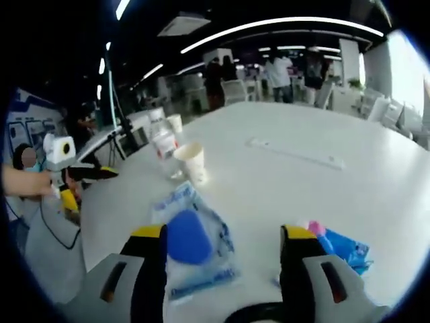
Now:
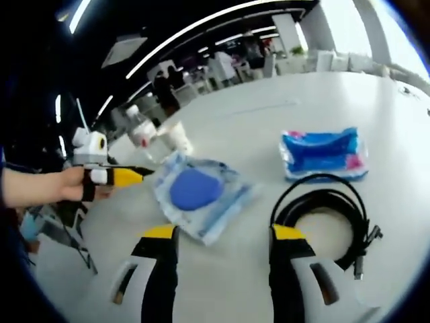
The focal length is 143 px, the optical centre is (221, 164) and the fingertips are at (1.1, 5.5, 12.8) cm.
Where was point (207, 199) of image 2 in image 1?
[194, 259]
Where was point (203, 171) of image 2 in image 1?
[203, 223]
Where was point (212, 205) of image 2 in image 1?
[196, 269]
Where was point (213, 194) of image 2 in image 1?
[201, 257]
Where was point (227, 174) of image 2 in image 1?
[222, 245]
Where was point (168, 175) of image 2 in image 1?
[171, 204]
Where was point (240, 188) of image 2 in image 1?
[226, 270]
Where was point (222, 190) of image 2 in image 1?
[210, 259]
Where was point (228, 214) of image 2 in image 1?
[200, 293]
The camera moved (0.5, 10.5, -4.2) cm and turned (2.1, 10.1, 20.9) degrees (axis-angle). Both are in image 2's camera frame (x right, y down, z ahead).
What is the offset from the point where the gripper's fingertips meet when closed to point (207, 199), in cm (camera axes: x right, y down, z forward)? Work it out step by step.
Same point in image 1: (194, 259)
Lens distortion: too large to triangulate
Depth ≈ 19.6 cm
Right of the camera ≈ -2.0 cm
Down from the camera ≈ 5.0 cm
From the fingertips = (right, down, depth) - fingertips = (-2.0, 5.0, 19.6) - (1.1, 5.5, 12.8) = (-3.1, -0.5, 6.8) cm
Between the fingers? no
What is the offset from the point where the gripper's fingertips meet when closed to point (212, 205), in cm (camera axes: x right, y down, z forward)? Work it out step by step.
Same point in image 1: (196, 269)
Lens distortion: too large to triangulate
Depth ≈ 19.0 cm
Right of the camera ≈ -1.2 cm
Down from the camera ≈ 5.7 cm
From the fingertips = (right, down, depth) - fingertips = (-1.2, 5.7, 19.0) - (1.1, 5.5, 12.8) = (-2.3, 0.2, 6.2) cm
Between the fingers? no
